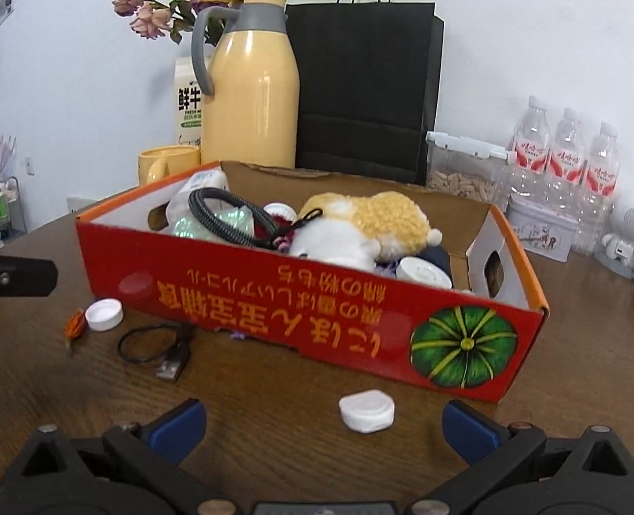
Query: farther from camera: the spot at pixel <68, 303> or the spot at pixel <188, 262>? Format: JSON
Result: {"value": "spot at pixel <68, 303>"}
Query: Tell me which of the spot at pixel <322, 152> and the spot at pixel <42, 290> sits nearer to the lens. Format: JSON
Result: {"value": "spot at pixel <42, 290>"}
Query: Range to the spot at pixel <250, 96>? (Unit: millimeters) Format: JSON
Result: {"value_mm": 440}
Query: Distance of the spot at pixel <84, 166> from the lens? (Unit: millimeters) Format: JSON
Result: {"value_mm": 1038}
